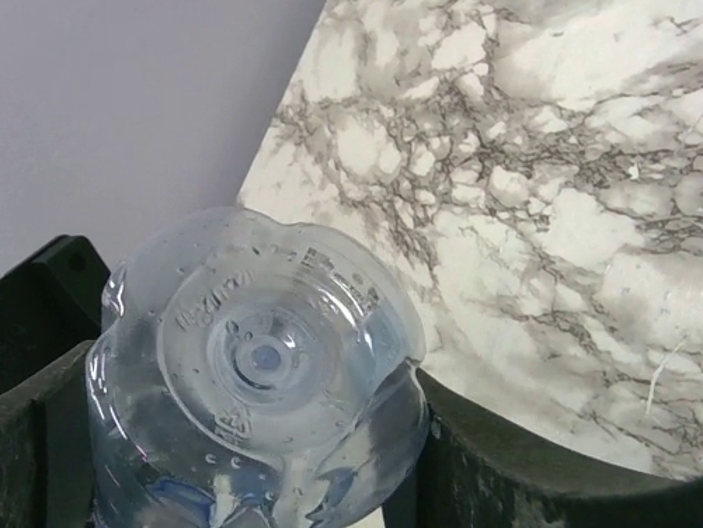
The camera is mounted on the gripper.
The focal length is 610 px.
Input: Quick sanity check: pixel <510, 309> more than 22 inches out from the camera? True or false?
Output: False
Input: Quick sanity check: pixel <247, 357> more than 6 inches out from the camera? True or false?
Output: False
Input: Quick sanity check: pixel <389, 115> more than 14 inches out from the camera? True or false?
Output: True
Input: Quick sanity check: pixel <474, 45> more than 15 inches out from the camera? True or false?
Output: True
Input: Quick sanity check: pixel <180, 384> more than 8 inches out from the camera? True or false?
Output: False
Input: Quick sanity check: pixel <428, 473> more than 3 inches out from the camera? True or false?
Output: True
